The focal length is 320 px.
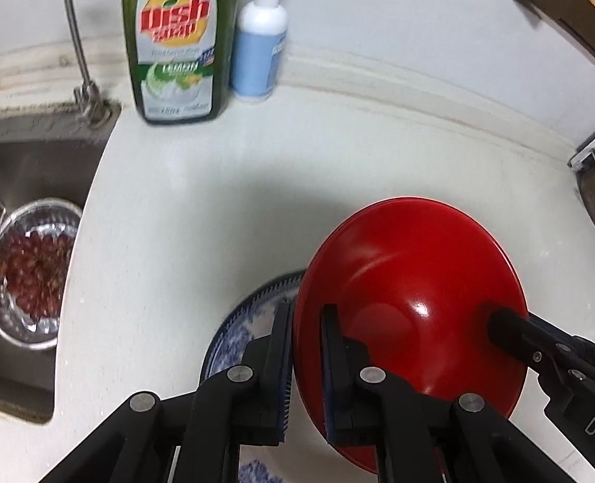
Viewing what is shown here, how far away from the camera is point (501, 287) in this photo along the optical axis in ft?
0.452

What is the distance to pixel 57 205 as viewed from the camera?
1.339ft

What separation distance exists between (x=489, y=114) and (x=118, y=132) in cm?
56.7

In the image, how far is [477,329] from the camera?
0.146 metres

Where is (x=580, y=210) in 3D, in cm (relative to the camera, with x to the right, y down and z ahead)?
(60.3, -6.1, 48.4)

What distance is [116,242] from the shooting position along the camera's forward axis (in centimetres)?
27.0

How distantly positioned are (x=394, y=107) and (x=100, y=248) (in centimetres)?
43.8

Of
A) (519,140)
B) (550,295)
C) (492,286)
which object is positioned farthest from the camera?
(519,140)

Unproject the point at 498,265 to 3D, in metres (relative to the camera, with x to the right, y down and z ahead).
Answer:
(0.101, 0.013, 0.139)

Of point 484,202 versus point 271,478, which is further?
point 484,202

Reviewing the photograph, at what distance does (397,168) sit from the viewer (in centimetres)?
38.7

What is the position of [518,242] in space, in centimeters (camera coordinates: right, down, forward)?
(31.9, 0.4, 38.5)

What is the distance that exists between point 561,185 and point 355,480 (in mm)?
662

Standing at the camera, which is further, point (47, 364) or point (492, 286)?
point (47, 364)

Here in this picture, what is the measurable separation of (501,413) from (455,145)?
434 mm

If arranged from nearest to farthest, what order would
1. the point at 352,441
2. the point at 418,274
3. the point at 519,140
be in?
the point at 352,441
the point at 418,274
the point at 519,140

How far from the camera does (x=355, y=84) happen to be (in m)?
0.414

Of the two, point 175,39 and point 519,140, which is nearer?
point 175,39

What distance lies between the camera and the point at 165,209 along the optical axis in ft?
0.970

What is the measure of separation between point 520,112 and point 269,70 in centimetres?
46.3

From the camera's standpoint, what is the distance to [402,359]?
0.520 feet

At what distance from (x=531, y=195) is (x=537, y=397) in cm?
33.6

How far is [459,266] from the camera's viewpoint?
0.154 metres
